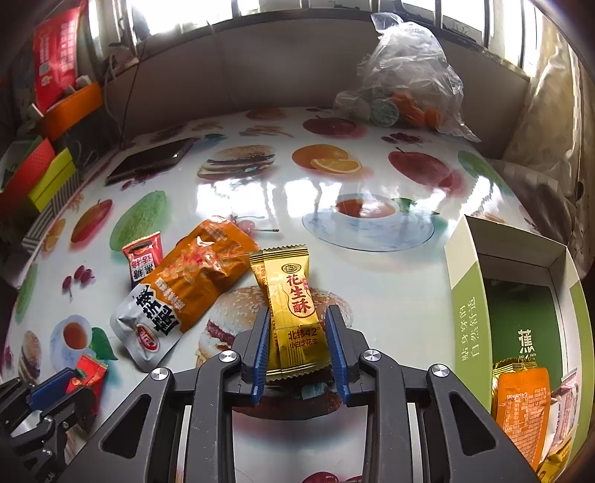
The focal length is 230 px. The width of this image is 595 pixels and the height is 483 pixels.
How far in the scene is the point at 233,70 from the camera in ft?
1.15

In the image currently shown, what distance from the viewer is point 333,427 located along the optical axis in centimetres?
9.1

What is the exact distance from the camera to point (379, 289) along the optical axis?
0.454ft

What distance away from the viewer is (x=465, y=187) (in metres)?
0.20

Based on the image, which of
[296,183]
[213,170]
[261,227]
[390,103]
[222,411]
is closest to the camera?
[222,411]

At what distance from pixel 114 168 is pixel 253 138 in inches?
11.50

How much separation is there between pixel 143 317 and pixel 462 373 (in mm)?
195

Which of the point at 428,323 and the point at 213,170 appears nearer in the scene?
the point at 428,323

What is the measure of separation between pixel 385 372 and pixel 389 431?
25mm

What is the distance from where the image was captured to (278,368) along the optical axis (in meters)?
0.10

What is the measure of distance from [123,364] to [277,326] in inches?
4.67

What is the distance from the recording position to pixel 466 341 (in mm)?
95

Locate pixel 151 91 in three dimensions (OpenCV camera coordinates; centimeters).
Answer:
(-33.8, -37.5, 35.1)

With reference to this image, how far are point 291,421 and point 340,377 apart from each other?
51mm

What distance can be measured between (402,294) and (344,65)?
44.2cm

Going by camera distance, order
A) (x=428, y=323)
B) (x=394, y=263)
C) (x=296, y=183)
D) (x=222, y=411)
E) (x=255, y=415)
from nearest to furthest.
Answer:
(x=222, y=411) < (x=255, y=415) < (x=428, y=323) < (x=394, y=263) < (x=296, y=183)

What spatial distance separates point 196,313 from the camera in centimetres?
13.4

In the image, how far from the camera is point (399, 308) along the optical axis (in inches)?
5.09

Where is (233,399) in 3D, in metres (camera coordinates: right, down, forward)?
(-0.021, 0.050, 0.064)

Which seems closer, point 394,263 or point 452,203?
point 394,263

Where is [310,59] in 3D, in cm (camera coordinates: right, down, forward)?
(2.8, -37.9, 32.8)

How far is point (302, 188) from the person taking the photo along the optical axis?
0.680 ft

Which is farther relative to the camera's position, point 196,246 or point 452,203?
point 452,203
